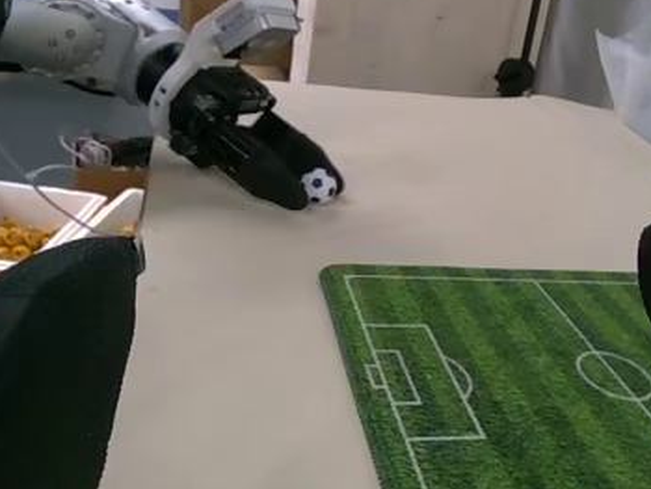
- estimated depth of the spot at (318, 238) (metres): 0.41
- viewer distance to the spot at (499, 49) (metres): 1.24
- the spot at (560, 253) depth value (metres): 0.43
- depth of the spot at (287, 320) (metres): 0.33
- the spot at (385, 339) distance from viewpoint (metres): 0.32
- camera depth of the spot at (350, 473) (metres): 0.24
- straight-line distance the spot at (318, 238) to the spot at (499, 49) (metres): 0.94
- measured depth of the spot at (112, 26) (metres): 0.46
